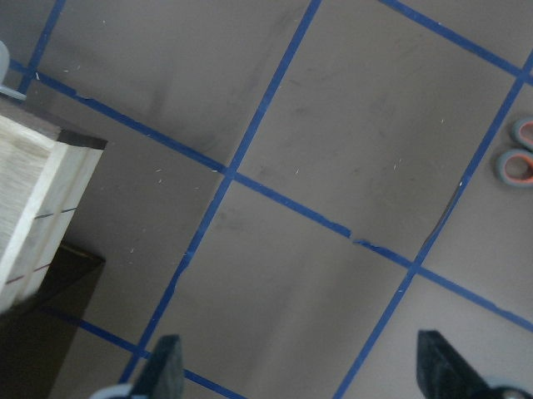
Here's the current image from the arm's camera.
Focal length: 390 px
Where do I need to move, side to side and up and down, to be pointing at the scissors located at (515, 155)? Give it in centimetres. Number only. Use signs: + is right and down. (25.6, -7.9)
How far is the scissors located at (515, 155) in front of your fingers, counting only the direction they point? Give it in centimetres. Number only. 27.4
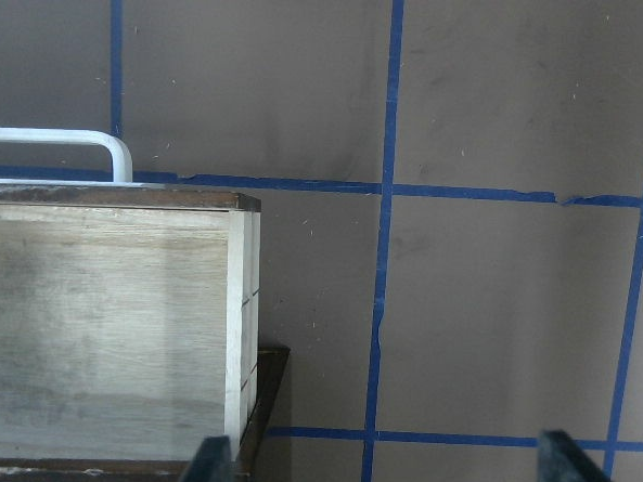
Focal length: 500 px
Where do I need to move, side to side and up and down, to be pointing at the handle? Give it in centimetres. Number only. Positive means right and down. (-18.9, -11.8)
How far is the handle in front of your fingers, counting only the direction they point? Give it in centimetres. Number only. 15.0
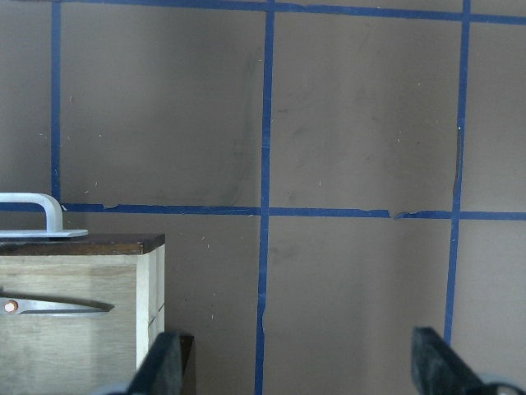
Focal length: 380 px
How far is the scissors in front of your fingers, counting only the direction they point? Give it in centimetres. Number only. 15.6
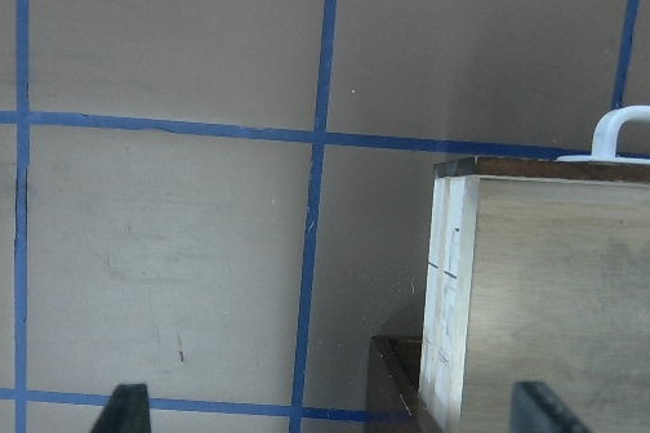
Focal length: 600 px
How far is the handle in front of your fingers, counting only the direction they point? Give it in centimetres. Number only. 19.9
